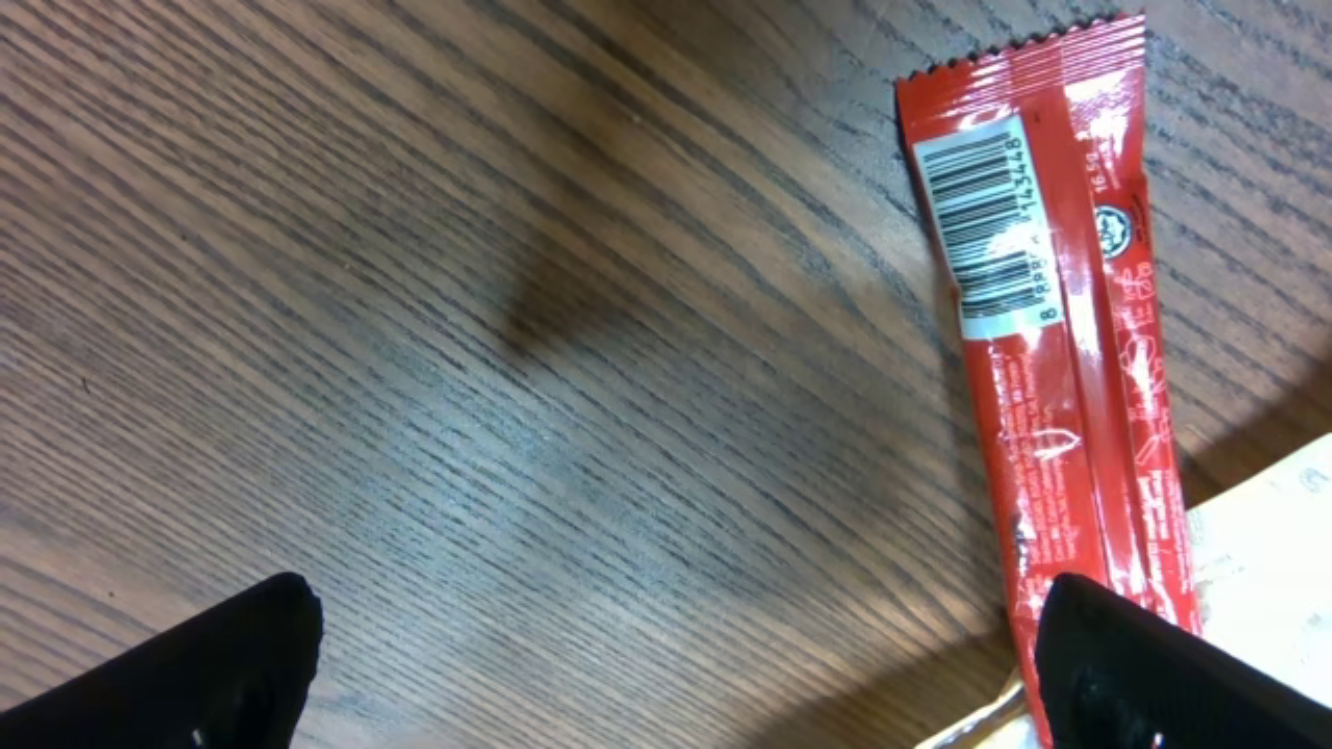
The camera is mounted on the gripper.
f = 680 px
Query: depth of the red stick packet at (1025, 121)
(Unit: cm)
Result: 10.0 cm
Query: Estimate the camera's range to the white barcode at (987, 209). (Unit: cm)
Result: 10.4 cm
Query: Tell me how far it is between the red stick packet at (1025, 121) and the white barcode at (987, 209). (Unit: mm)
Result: 13 mm
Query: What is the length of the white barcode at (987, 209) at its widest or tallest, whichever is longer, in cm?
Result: 3.2 cm
